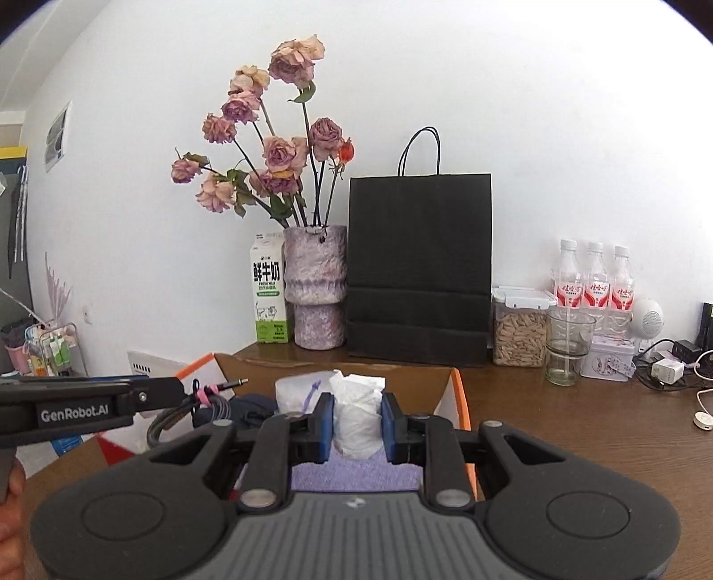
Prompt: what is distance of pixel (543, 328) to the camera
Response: About 50.9 cm

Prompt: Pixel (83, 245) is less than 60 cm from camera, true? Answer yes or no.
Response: No

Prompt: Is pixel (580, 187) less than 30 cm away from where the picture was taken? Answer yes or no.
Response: No

